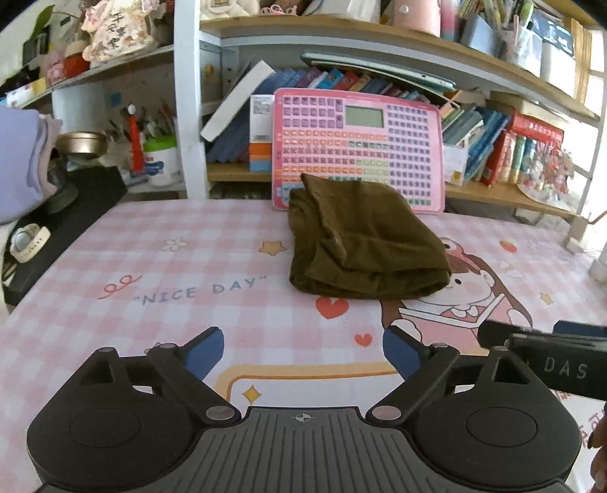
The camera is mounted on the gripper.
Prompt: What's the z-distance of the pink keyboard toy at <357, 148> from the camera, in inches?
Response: 17.6 in

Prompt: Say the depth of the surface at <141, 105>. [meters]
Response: 0.606 m

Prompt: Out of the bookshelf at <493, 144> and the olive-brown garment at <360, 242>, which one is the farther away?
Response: The bookshelf

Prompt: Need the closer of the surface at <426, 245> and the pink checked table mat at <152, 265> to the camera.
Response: The surface at <426, 245>

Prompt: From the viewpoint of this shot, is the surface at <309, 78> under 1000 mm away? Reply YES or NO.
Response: YES

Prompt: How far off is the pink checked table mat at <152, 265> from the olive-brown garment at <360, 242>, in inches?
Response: 10.1 in

